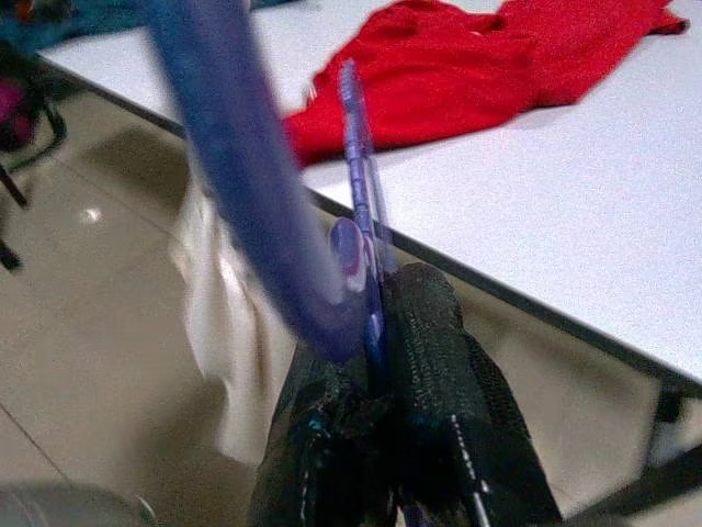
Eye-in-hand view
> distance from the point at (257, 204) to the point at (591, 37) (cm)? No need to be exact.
54 cm
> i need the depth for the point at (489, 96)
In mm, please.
399 mm
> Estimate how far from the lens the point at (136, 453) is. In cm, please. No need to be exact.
82 cm
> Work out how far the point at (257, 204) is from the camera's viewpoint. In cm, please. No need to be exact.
6 cm
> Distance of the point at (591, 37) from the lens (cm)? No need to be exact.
47 cm
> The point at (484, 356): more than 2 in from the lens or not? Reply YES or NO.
YES
